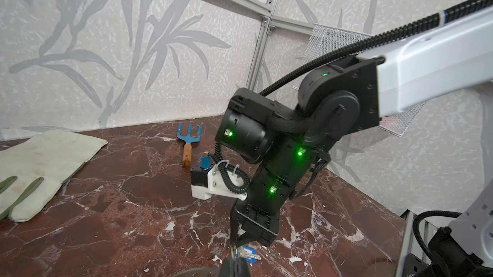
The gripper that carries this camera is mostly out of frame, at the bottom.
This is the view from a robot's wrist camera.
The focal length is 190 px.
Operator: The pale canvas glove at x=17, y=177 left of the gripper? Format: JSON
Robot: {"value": true}
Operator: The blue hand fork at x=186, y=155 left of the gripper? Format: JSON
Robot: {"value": true}
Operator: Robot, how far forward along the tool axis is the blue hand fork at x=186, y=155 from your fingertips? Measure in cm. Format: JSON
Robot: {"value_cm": 38.7}
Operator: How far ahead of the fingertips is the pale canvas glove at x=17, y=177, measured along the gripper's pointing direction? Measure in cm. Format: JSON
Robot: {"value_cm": 21.8}
